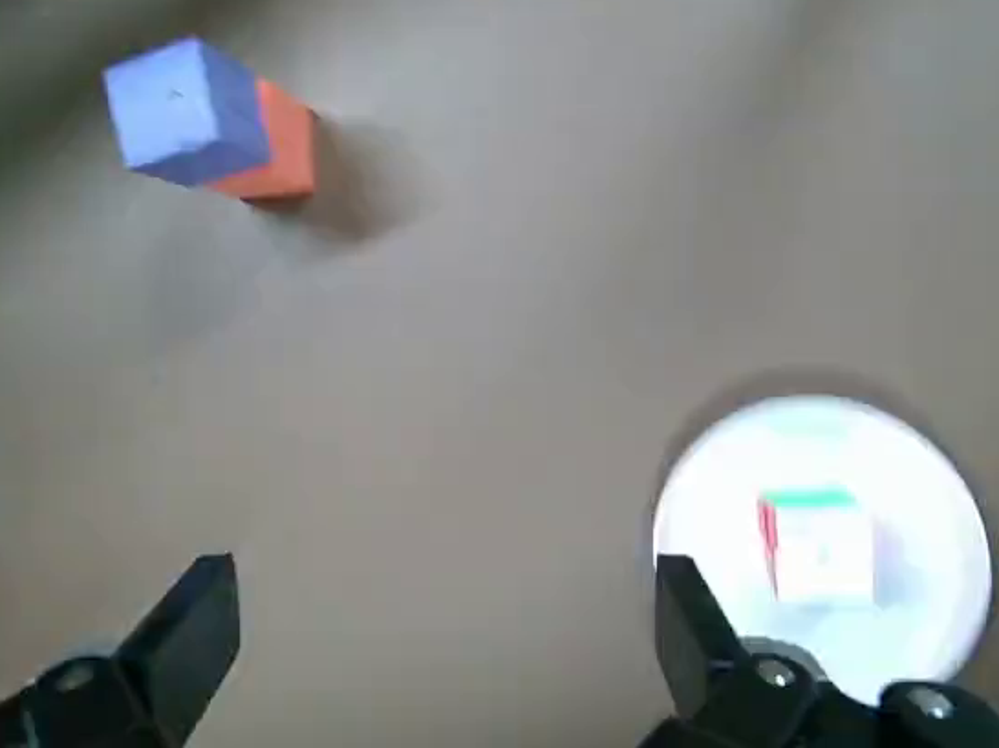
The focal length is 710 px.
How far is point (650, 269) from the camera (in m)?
0.456
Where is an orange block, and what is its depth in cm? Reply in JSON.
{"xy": [288, 176], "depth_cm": 46.3}
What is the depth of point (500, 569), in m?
0.479
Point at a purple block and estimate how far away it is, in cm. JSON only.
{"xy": [185, 106], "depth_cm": 38.1}
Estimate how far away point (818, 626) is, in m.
0.428
